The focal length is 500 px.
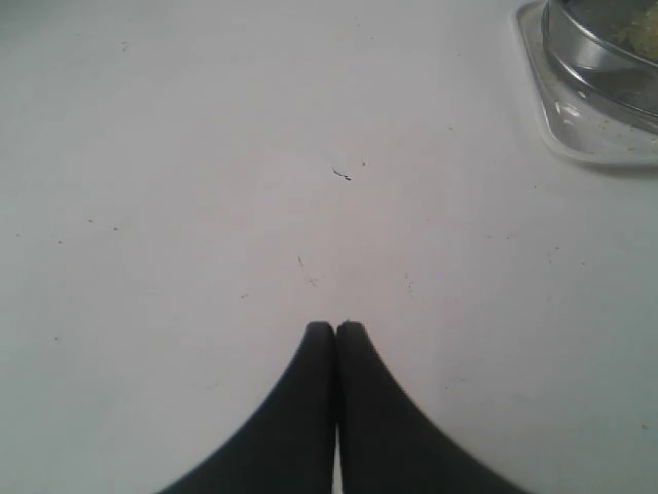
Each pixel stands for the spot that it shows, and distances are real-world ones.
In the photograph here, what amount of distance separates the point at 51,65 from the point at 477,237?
1.229 ft

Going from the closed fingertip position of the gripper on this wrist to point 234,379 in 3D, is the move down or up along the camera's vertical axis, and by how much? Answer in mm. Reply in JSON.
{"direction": "down", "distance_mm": 37}

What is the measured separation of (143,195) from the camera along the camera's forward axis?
0.313 m

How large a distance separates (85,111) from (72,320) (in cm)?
18.9

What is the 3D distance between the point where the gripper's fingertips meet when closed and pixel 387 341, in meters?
0.118

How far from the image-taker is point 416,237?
274 mm

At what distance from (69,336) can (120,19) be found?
0.338 metres

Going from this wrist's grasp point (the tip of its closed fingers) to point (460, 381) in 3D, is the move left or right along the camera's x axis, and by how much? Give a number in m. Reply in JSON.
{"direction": "right", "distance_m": 0.055}

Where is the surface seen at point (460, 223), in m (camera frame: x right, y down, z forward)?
(0.073, 0.000, 0.278)

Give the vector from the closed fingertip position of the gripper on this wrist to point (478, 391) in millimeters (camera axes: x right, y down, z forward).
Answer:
(62, 38, 94)

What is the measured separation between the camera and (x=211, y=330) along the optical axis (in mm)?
243

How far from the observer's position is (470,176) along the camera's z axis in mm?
302

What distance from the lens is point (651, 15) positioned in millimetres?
363

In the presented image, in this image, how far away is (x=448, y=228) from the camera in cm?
27.6

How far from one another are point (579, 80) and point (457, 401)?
0.229 m

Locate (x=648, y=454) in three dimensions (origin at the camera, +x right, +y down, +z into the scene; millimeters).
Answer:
(121, 87, 192)

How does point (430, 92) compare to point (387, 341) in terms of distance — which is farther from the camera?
point (430, 92)

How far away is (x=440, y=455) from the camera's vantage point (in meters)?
0.067

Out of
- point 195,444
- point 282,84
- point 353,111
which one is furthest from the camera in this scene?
point 282,84

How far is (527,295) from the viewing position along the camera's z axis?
24.4 cm

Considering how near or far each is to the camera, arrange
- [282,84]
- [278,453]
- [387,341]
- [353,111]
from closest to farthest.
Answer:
[278,453]
[387,341]
[353,111]
[282,84]

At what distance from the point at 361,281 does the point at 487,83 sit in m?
0.192

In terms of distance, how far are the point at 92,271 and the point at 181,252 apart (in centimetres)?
4.8

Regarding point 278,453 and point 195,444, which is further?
point 195,444

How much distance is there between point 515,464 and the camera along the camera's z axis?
0.193 metres

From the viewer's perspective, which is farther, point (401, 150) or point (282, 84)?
point (282, 84)

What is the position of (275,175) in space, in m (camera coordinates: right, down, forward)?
(-0.033, -0.030, 0.316)
